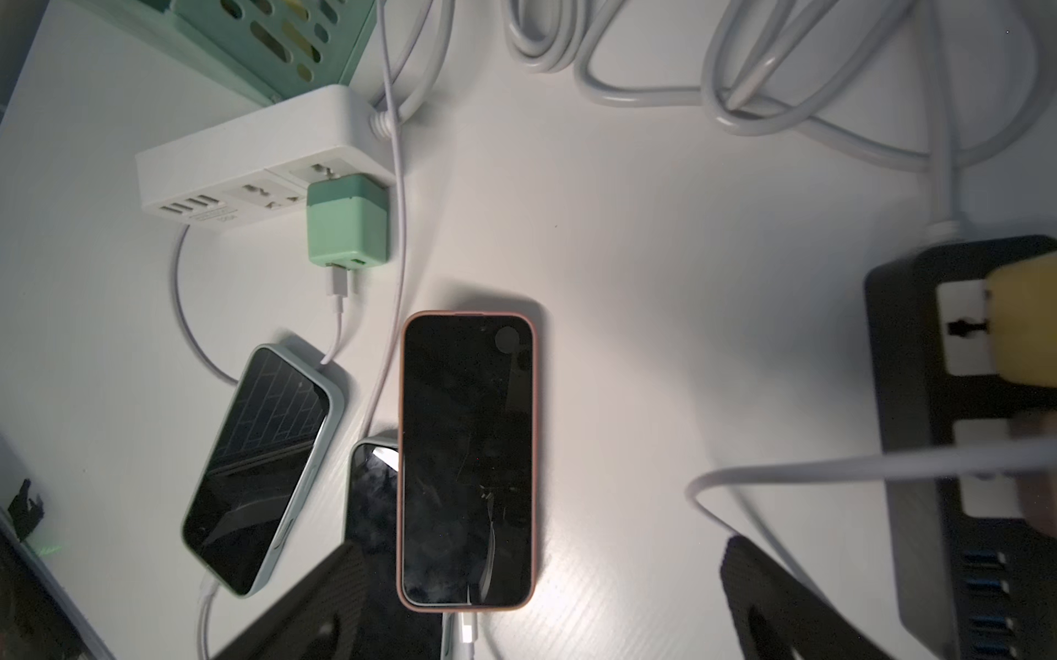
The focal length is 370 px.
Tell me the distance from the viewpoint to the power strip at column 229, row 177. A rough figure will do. ~0.21 metres.
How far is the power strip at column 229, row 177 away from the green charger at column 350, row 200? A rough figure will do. ~0.07 metres.
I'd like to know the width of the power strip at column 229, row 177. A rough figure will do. ~0.06 metres.
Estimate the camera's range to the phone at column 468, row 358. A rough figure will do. ~0.20 metres.
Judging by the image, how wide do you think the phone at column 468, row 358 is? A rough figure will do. ~0.07 metres.
